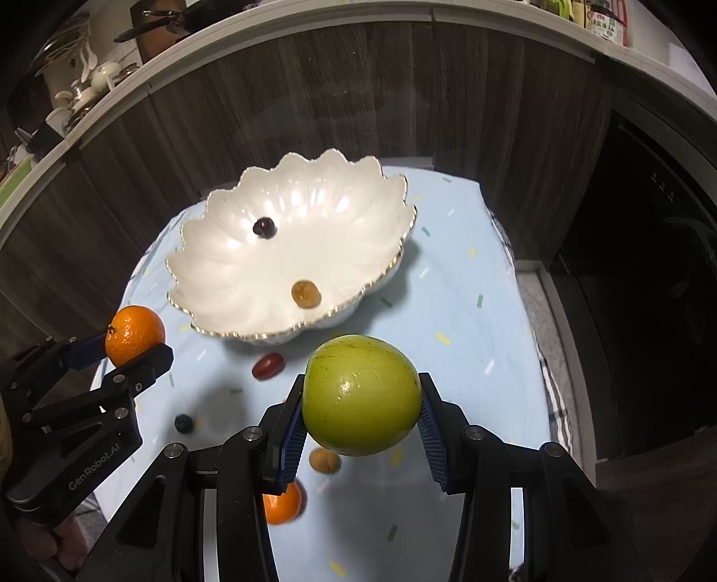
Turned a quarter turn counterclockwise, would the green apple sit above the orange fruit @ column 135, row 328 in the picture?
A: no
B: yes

B

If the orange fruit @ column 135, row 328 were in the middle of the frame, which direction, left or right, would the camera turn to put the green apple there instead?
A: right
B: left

A

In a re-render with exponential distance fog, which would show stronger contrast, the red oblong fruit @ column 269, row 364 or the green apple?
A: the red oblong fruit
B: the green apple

B

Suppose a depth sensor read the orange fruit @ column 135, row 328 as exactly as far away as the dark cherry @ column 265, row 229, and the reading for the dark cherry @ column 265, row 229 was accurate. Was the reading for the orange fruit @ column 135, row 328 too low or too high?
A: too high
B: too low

A

